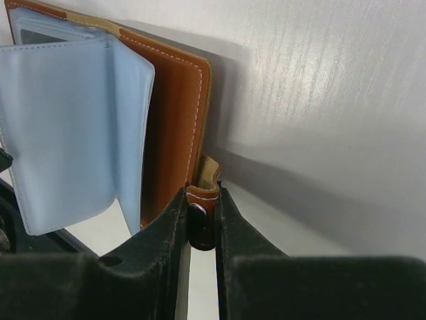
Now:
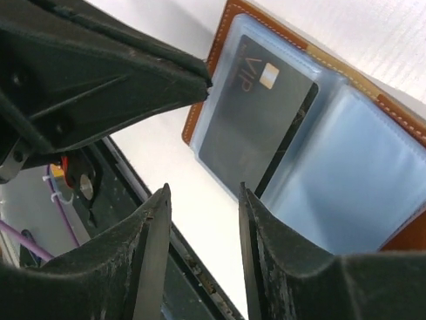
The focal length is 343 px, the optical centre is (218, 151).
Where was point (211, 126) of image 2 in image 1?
hidden
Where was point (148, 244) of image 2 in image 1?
on the gripper
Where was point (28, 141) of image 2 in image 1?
out of view
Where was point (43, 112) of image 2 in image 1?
out of view
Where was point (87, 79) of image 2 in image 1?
out of view
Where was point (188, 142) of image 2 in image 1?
hidden
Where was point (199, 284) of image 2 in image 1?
hidden
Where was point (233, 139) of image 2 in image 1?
hidden
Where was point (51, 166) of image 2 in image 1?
out of view
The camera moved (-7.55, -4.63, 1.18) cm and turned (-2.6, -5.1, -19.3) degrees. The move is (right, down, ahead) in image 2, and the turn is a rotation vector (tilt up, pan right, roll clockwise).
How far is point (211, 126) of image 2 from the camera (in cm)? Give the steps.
Match in image 1: hidden, so can't triangulate
Depth ≈ 21.0 cm
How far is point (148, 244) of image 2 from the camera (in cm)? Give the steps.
Match in image 1: it moves with the camera, so can't triangulate
Depth ≈ 10.0 cm
